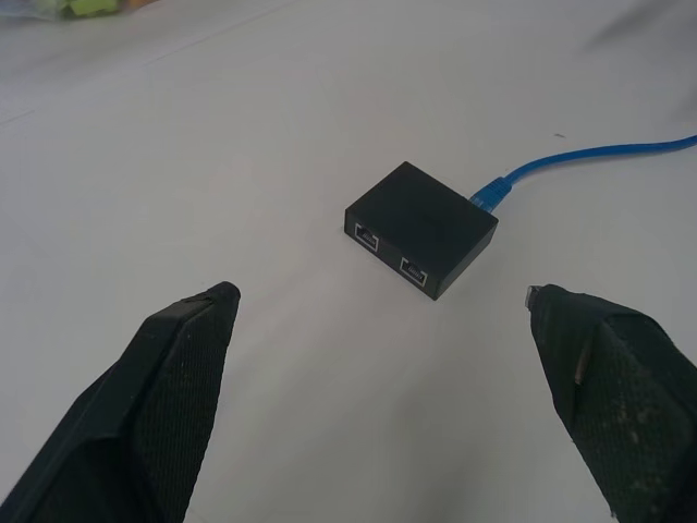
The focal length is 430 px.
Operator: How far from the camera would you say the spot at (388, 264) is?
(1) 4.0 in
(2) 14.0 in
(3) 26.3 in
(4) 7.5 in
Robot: 4
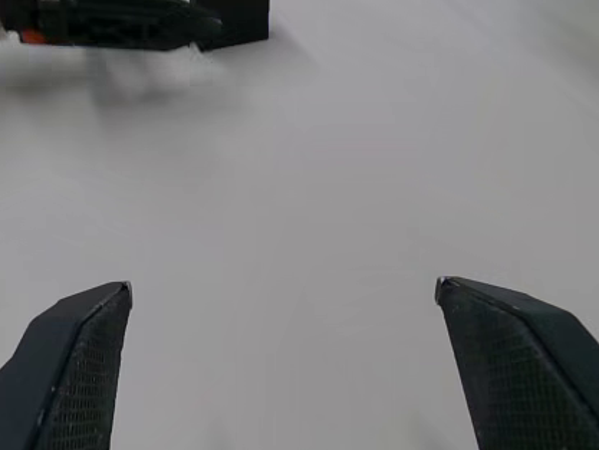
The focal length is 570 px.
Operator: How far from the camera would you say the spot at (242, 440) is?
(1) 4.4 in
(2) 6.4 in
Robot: 2
